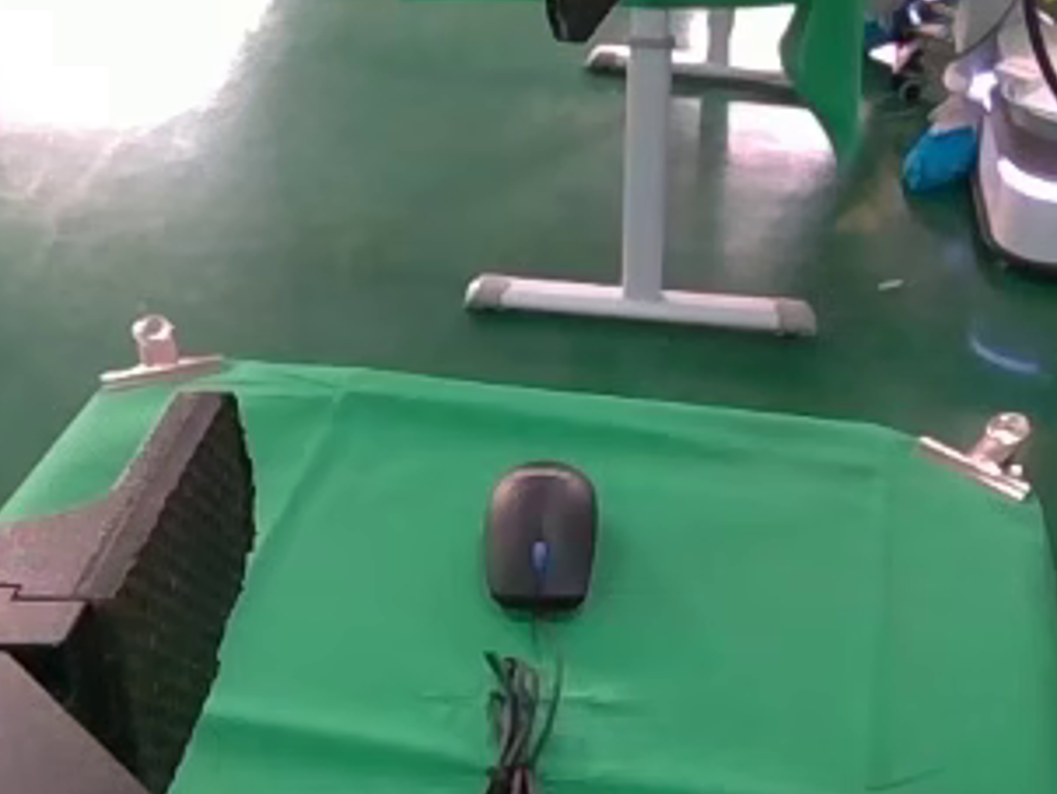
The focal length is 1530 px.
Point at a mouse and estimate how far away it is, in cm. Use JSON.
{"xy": [544, 536], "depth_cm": 85.1}
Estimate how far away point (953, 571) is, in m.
0.886
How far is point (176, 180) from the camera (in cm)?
254.8
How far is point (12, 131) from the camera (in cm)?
266.0
